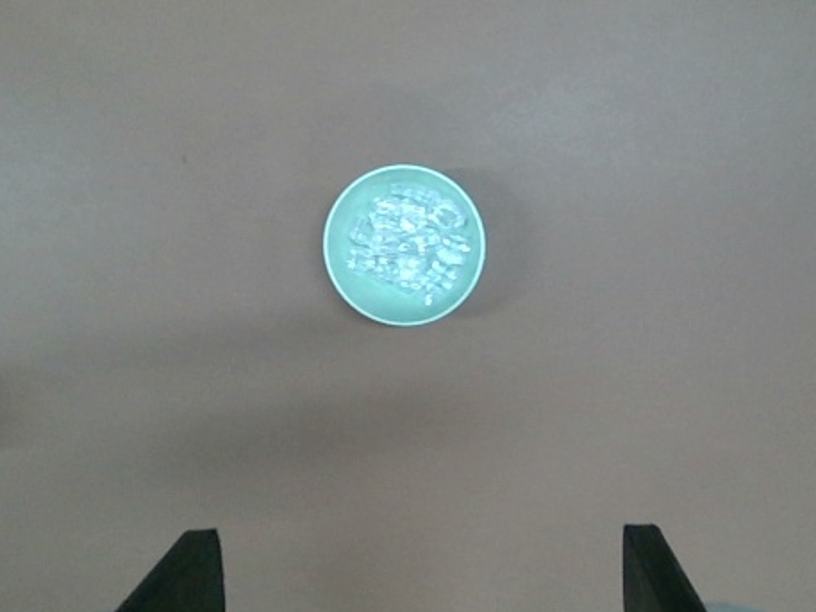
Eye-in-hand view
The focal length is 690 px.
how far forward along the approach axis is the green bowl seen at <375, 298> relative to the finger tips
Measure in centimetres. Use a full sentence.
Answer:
In the pointing direction, the distance still to close between the jaws and the green bowl seen at <375, 298> is 44.4 cm.
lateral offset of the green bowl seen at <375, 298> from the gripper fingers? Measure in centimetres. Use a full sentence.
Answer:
The lateral shift required before the jaws line up with the green bowl seen at <375, 298> is 6.6 cm left.
